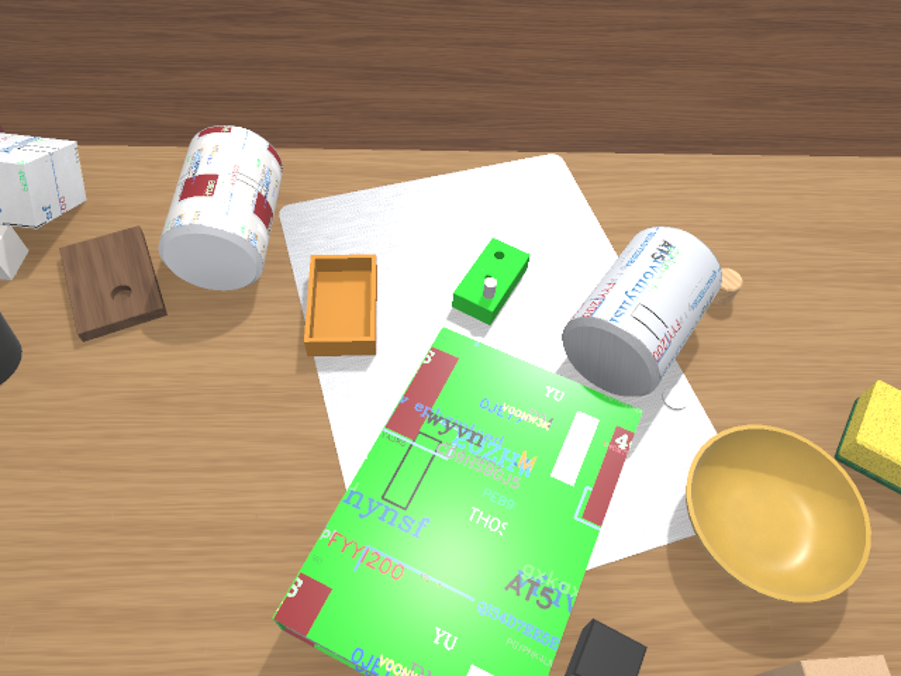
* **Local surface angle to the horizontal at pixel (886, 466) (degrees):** 89
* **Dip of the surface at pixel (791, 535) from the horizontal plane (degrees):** 0
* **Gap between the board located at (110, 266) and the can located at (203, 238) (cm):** 1.8
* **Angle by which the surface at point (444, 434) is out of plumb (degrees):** 90
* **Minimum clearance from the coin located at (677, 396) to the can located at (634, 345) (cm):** 1.8
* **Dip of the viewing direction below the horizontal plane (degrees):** 57
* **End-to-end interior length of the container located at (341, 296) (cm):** 7.3
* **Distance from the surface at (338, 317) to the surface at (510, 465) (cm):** 18.0
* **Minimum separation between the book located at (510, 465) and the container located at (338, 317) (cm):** 4.1
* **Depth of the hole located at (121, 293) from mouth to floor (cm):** 0.6
